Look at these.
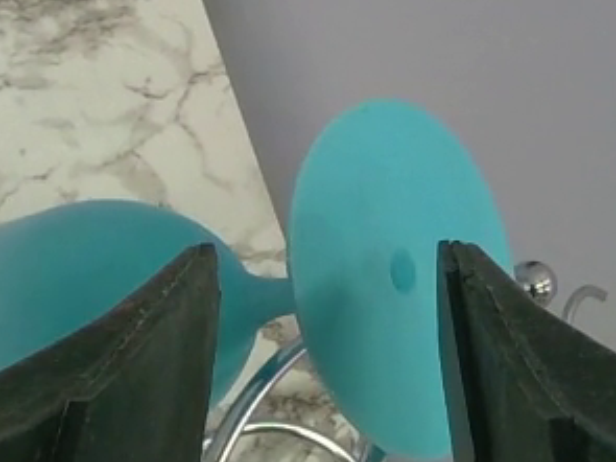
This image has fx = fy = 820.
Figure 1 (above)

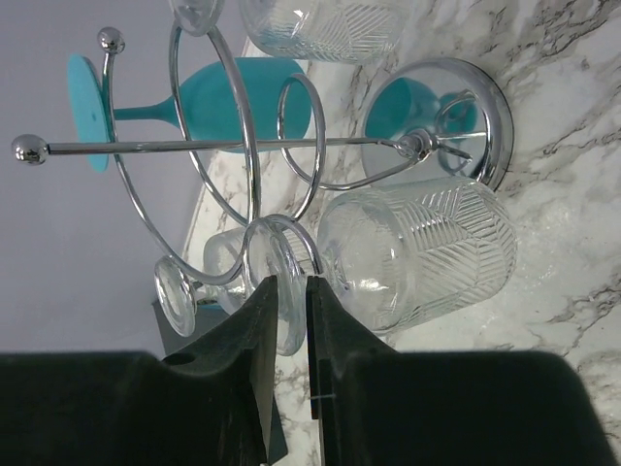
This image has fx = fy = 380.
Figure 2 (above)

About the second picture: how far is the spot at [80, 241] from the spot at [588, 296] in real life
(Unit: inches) 29.2
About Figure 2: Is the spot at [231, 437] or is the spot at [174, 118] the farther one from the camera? spot at [174, 118]
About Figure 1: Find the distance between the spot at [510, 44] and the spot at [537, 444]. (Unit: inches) 15.9
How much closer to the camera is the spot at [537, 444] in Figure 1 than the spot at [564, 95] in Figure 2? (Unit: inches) 7.8
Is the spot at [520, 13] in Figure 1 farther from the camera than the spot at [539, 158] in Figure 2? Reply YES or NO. YES
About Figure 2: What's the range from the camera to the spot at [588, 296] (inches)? 11.1
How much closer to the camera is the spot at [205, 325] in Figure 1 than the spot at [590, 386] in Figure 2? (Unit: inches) 6.3
